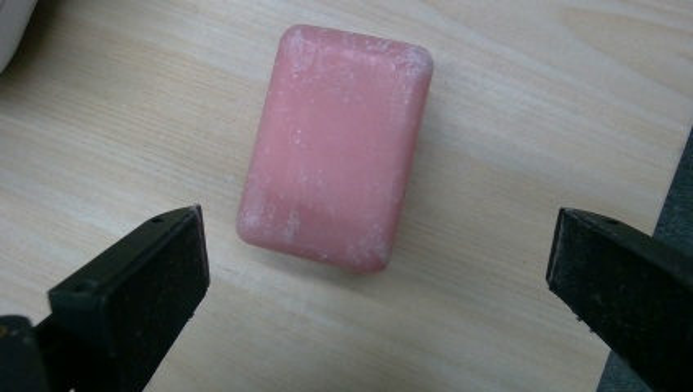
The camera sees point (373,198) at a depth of 4.4 inches.
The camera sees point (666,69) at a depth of 5.2 inches.
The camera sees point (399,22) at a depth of 5.6 inches.
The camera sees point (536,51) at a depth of 5.4 inches.
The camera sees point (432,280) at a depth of 5.4 inches.
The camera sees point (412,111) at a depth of 4.4 inches.
